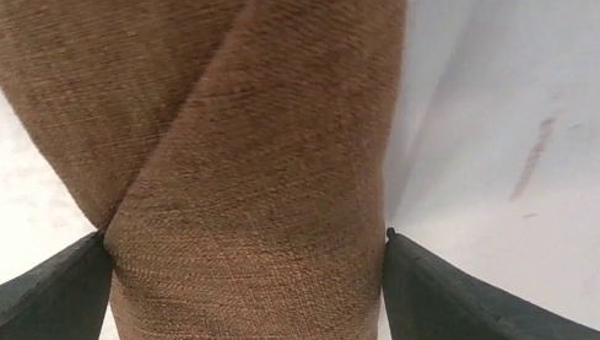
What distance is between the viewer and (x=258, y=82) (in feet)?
0.370

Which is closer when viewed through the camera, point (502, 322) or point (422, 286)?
point (502, 322)

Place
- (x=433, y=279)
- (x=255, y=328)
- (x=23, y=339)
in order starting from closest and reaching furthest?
(x=23, y=339) < (x=433, y=279) < (x=255, y=328)

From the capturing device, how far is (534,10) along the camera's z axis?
0.416 feet

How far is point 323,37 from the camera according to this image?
0.111 meters

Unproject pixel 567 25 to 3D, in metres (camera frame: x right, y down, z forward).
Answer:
(0.062, -0.034, 0.129)

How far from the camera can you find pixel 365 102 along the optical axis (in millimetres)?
119

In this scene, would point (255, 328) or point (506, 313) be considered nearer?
point (506, 313)

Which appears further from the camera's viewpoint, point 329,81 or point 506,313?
point 329,81

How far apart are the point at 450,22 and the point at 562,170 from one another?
0.185 feet

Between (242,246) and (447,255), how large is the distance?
0.072m

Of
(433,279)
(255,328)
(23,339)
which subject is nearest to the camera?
(23,339)

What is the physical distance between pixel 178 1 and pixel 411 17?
0.176ft

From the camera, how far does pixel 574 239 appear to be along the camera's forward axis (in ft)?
0.549

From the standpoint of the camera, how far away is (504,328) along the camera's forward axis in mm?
85

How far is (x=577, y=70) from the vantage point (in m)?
0.136

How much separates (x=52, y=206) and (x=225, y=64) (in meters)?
0.076

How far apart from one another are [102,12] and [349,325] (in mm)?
99

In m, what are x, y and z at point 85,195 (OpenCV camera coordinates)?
(-0.055, 0.007, 0.130)

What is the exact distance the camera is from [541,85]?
0.137 metres

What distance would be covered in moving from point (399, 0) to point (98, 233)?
0.307 feet

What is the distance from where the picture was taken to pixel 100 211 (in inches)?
5.18

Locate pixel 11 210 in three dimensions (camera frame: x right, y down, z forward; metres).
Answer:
(-0.086, 0.012, 0.149)
